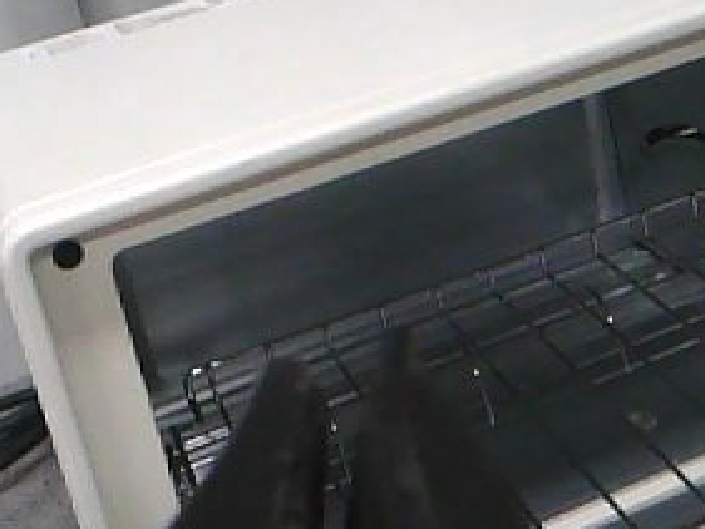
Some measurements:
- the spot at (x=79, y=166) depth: 34.3 centimeters
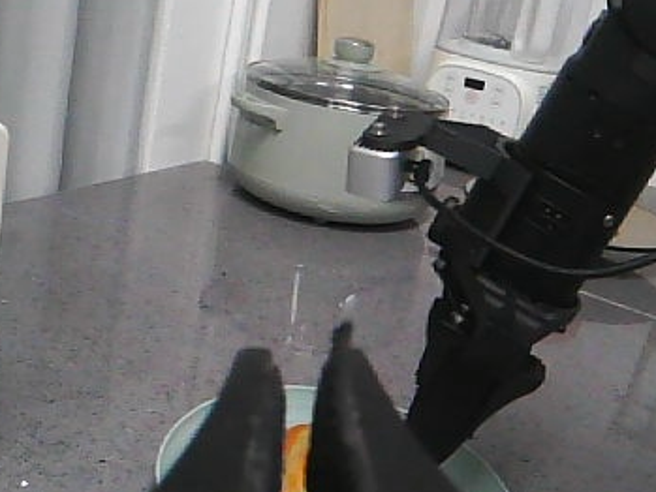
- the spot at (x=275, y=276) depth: 83.6 centimeters
